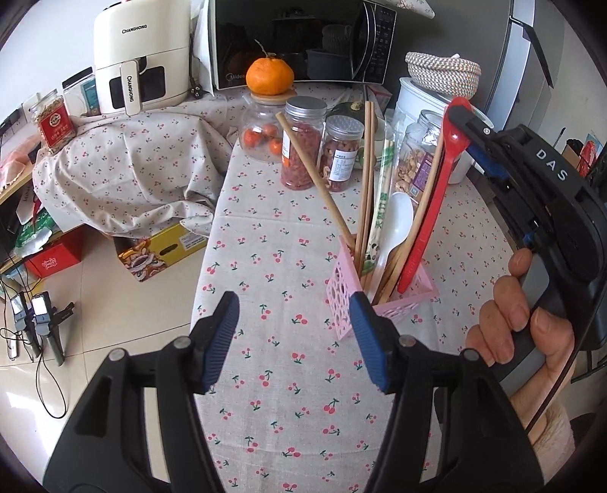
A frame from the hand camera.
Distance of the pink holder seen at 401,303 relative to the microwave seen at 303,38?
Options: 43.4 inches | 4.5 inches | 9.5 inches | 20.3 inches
20.3 inches
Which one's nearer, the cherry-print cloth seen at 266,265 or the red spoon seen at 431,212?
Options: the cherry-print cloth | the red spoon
the red spoon
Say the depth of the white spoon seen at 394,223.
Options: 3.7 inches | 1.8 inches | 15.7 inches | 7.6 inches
7.6 inches
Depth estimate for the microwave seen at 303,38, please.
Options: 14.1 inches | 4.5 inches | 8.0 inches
14.1 inches
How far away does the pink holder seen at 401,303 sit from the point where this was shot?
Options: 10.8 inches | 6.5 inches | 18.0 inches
6.5 inches
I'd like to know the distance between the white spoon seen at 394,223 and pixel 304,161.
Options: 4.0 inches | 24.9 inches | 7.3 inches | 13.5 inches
4.0 inches
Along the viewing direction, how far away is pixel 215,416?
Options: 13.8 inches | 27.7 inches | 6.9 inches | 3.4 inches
6.9 inches
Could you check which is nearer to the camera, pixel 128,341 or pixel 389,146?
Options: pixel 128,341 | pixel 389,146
pixel 389,146
